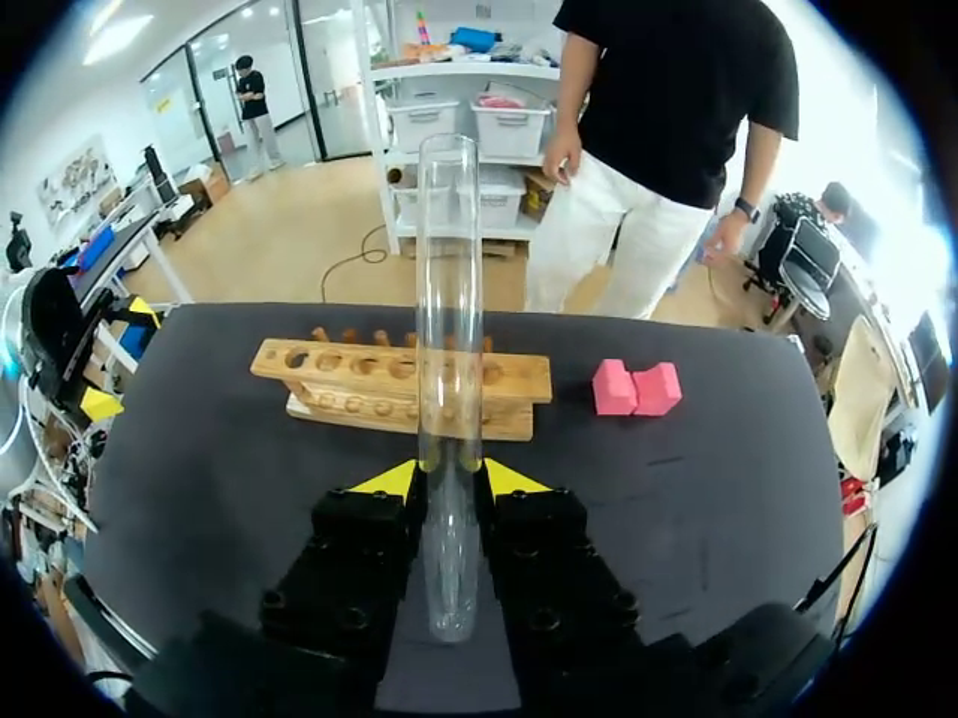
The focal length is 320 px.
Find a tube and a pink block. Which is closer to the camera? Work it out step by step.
Tube: at (451, 485), depth: about 10.1 cm
Pink block: at (656, 385), depth: about 26.7 cm
Comparison: 10.1 < 26.7
Closer to the camera: tube
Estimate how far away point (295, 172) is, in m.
2.67
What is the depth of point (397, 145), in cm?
115.9
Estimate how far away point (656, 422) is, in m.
0.28
